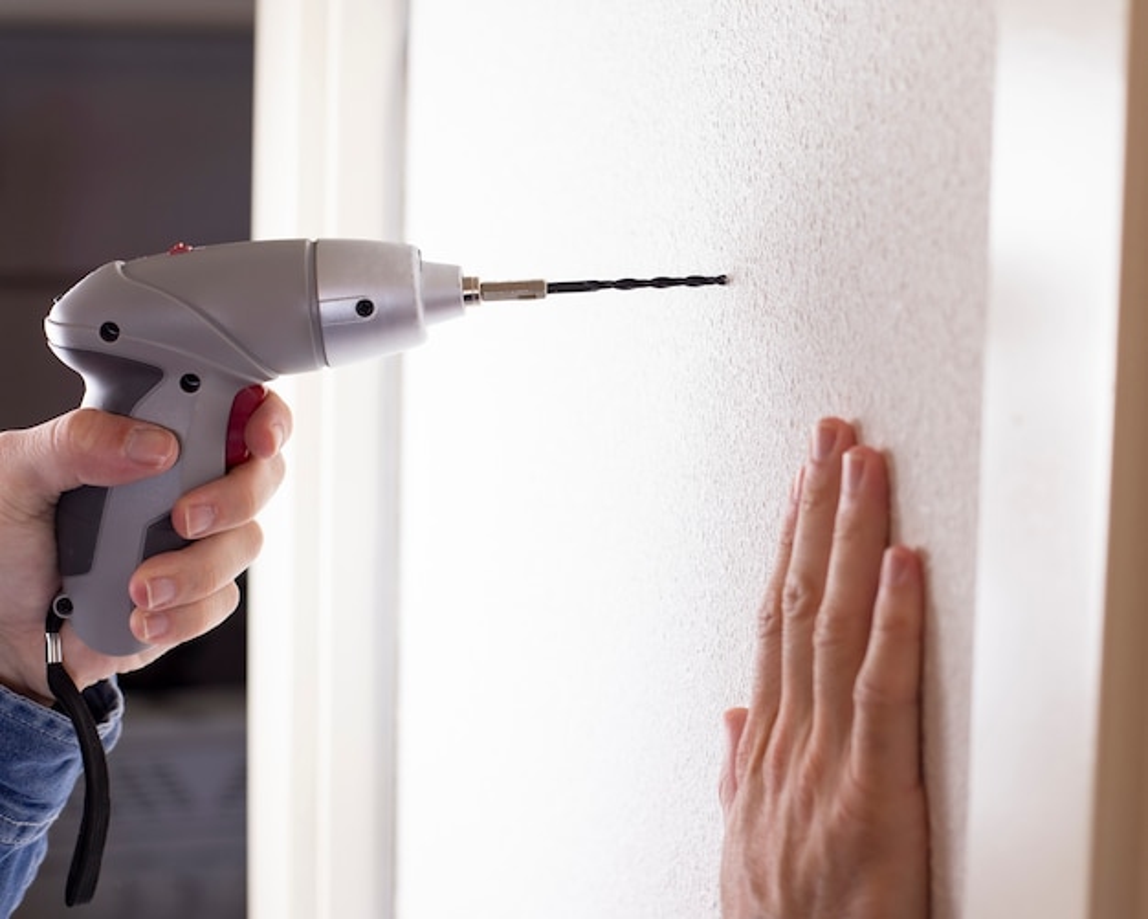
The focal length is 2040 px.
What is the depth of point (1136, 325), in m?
0.489
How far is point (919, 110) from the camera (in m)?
0.561
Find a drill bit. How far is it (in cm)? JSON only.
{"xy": [574, 287], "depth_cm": 70.3}
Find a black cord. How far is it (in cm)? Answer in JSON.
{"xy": [92, 771], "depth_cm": 79.0}
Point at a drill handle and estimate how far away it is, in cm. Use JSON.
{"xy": [147, 501], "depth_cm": 77.1}
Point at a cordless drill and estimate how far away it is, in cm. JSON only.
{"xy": [215, 362], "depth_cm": 73.9}
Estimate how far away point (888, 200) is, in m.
0.576
